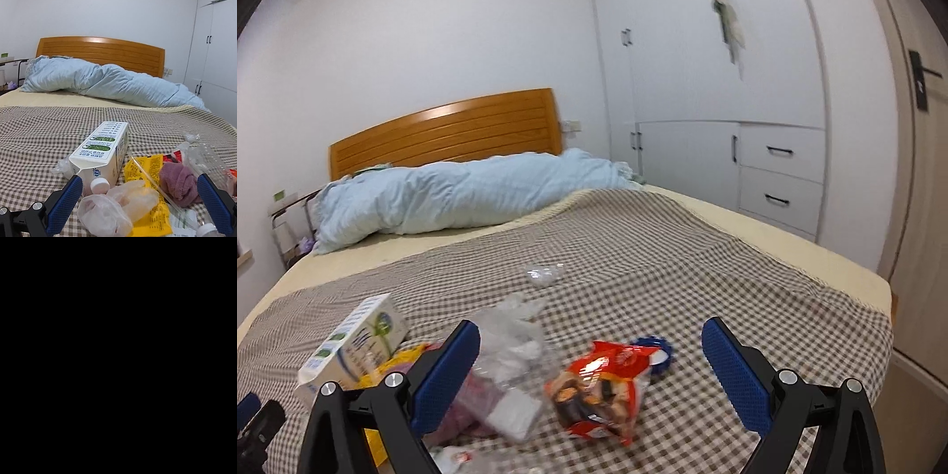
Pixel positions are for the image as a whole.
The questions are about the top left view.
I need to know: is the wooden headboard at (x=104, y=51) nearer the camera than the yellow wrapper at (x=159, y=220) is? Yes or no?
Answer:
no
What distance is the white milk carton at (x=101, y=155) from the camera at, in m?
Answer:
0.23 m
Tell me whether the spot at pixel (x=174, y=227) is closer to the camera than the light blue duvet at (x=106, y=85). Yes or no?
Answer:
yes
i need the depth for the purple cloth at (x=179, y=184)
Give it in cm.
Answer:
19 cm
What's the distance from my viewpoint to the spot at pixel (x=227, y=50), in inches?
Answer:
46 in
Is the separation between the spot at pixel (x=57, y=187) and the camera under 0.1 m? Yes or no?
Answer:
no
